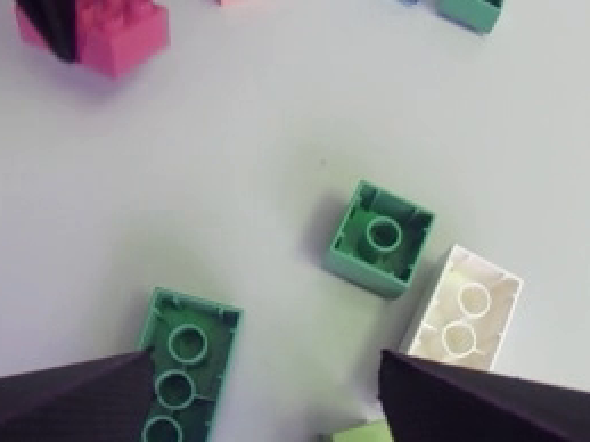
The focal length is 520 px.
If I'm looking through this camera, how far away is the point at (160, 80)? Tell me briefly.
Around 0.229 m.
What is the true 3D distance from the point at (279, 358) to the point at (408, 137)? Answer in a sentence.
The distance is about 0.112 m.
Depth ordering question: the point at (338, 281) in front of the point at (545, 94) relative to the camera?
Yes.
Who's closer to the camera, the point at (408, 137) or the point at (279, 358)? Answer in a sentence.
The point at (279, 358) is closer.
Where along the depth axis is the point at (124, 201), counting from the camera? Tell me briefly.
Close to 0.205 m.
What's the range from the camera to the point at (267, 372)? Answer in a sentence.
The point at (267, 372) sits about 0.183 m away.
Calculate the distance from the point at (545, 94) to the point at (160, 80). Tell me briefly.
Around 0.194 m, point to point.
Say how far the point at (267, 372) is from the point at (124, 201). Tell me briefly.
Somewhere around 0.090 m.
